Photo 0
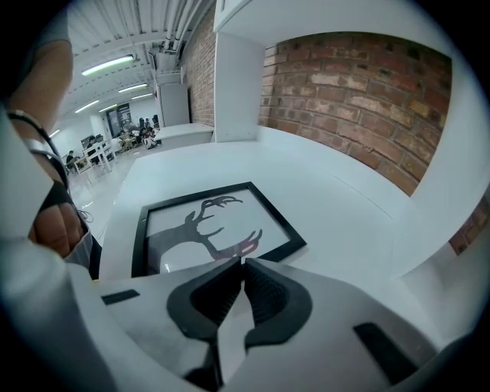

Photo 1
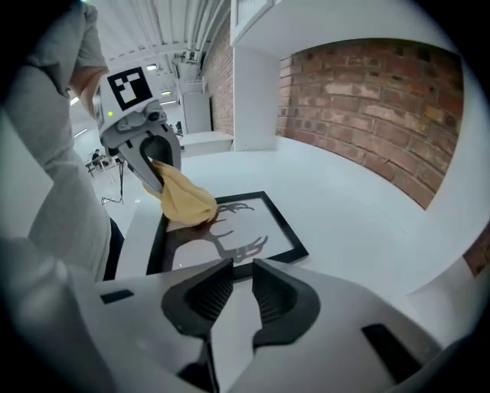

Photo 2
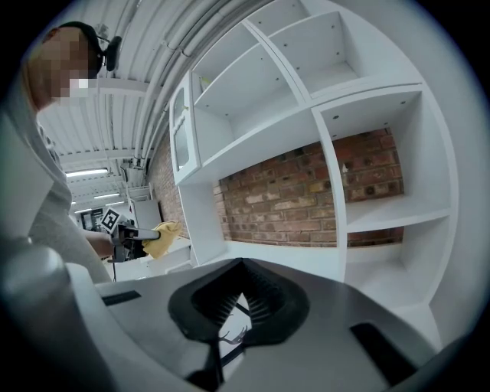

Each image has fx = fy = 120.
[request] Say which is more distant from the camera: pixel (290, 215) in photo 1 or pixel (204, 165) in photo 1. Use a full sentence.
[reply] Between pixel (290, 215) in photo 1 and pixel (204, 165) in photo 1, the one lying at greater depth is pixel (204, 165) in photo 1.
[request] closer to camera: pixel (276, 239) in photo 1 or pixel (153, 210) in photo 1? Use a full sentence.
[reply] Of pixel (276, 239) in photo 1 and pixel (153, 210) in photo 1, the shallower in depth is pixel (276, 239) in photo 1.
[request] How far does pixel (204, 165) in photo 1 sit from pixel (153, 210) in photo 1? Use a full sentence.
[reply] Pixel (153, 210) in photo 1 and pixel (204, 165) in photo 1 sit about 252mm from each other.
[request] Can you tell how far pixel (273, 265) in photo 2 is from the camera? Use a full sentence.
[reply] The distance from the camera to pixel (273, 265) in photo 2 is 92mm.
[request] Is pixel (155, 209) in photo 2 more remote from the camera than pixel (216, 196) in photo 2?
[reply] Yes.
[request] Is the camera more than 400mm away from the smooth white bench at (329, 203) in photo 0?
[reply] No.
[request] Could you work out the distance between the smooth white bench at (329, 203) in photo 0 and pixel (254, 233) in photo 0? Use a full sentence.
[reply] A string stretched from the smooth white bench at (329, 203) in photo 0 to pixel (254, 233) in photo 0 would measure 186mm.
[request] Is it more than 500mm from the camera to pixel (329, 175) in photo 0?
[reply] No.
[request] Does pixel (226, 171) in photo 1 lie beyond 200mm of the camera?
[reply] Yes.
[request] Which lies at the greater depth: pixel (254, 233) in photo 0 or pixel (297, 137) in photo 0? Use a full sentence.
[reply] Of pixel (254, 233) in photo 0 and pixel (297, 137) in photo 0, the one farther from the camera is pixel (297, 137) in photo 0.
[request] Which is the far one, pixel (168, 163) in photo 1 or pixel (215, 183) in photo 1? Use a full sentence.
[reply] Of pixel (168, 163) in photo 1 and pixel (215, 183) in photo 1, the more remote from the camera is pixel (215, 183) in photo 1.
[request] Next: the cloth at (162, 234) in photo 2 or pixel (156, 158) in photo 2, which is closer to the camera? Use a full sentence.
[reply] From the camera's viewpoint, the closer of the cloth at (162, 234) in photo 2 and pixel (156, 158) in photo 2 is the cloth at (162, 234) in photo 2.
